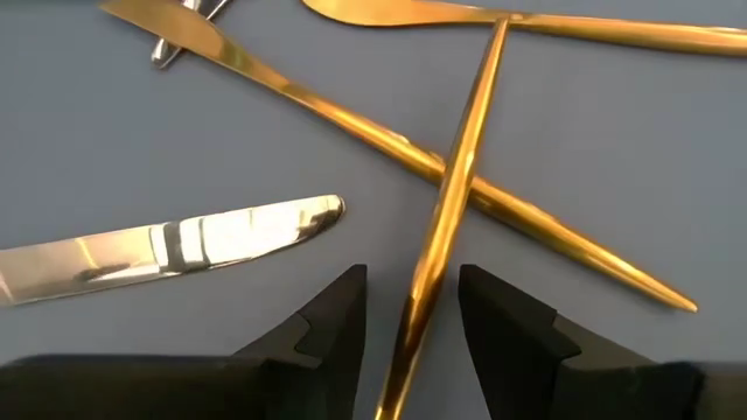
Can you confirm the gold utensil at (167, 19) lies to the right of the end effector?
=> No
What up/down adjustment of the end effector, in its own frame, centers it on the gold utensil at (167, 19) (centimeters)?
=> 7 cm up
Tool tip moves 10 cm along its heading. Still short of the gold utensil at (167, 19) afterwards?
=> No
